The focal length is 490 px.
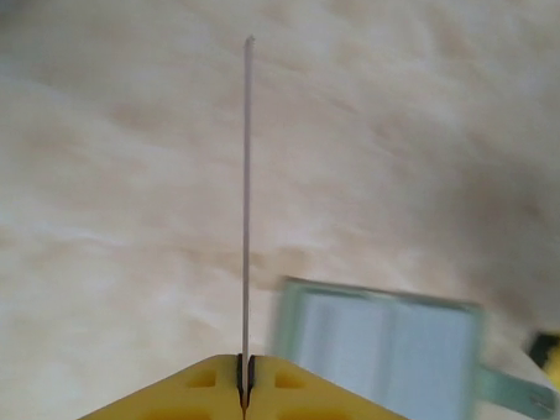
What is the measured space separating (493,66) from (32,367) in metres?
0.350

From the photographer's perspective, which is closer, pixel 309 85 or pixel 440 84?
pixel 309 85

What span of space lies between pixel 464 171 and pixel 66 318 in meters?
0.268

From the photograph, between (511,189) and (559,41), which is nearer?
(511,189)

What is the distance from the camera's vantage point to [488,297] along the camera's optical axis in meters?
0.351

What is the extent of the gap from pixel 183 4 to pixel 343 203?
144mm

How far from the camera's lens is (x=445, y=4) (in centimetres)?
33.8

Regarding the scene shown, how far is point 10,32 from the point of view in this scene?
0.212m

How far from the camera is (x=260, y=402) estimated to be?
72 mm

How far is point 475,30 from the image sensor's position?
350 mm

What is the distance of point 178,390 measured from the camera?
0.075m

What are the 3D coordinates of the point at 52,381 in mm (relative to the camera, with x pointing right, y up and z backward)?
(-106, -80, -218)

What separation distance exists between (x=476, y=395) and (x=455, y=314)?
0.199 feet

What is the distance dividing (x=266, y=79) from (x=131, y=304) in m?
0.142

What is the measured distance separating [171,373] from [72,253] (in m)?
0.079

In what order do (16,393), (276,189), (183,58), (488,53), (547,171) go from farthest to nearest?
1. (547,171)
2. (488,53)
3. (276,189)
4. (183,58)
5. (16,393)

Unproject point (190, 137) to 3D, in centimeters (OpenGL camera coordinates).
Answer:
(-4.7, 3.8, -25.2)

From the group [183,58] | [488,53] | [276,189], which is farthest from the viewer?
[488,53]

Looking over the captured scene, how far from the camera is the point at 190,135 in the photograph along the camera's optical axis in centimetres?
25.2

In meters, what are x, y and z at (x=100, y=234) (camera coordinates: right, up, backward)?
(-0.087, -0.012, -0.230)

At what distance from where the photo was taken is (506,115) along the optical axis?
1.194ft

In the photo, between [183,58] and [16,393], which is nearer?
[16,393]

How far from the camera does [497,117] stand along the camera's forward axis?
0.360 m
